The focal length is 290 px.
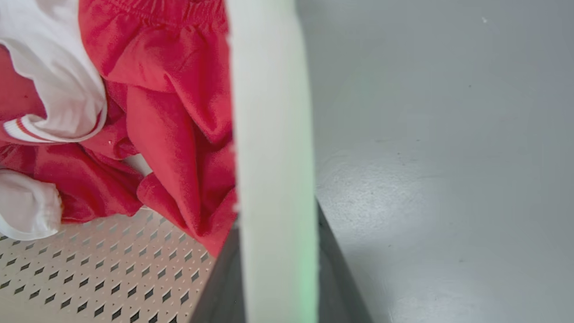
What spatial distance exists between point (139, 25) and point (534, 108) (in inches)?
9.19

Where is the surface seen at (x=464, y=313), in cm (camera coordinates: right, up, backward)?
(15.3, -13.1, -24.5)

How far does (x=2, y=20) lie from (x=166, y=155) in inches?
4.48

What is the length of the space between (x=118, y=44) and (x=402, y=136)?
0.575 ft

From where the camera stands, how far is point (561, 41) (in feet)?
0.577

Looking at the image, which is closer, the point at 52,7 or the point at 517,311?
the point at 52,7

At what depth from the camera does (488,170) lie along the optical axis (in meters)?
0.196

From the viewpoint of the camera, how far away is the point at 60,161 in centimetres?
19.0

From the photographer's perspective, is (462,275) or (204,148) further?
(462,275)

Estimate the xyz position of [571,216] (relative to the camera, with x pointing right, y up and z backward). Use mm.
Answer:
(202, -39, -202)

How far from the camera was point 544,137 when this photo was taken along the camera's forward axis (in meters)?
0.186

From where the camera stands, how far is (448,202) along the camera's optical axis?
20.8cm

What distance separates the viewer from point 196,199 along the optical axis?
158 mm

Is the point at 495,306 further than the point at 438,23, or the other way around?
the point at 495,306

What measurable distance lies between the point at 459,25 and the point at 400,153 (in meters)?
0.085

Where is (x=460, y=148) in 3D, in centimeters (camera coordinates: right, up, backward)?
(11.4, 0.9, -19.4)

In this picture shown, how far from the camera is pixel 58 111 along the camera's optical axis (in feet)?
0.479

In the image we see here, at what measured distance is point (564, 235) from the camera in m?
0.207

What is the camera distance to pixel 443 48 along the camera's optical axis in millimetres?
178

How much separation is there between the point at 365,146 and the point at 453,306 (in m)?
0.166

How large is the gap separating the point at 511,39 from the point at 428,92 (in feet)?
0.184
